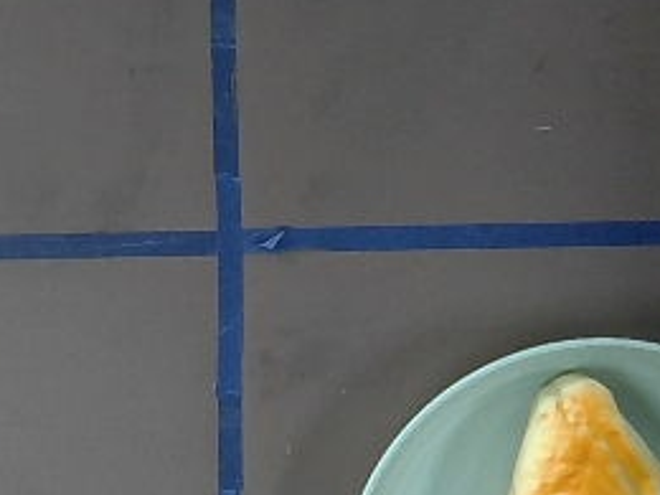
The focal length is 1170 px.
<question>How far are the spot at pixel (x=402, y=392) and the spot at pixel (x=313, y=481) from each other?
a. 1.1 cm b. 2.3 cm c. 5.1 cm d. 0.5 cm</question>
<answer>c. 5.1 cm</answer>
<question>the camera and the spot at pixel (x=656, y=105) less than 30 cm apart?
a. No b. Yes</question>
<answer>a. No</answer>
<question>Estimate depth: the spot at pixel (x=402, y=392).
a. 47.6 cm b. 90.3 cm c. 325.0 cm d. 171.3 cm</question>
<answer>a. 47.6 cm</answer>
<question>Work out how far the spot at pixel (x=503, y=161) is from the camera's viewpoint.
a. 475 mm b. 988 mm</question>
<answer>a. 475 mm</answer>
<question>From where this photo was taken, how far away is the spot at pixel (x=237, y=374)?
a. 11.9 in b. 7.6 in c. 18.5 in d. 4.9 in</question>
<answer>c. 18.5 in</answer>
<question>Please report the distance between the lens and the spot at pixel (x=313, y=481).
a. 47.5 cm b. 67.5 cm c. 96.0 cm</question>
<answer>a. 47.5 cm</answer>
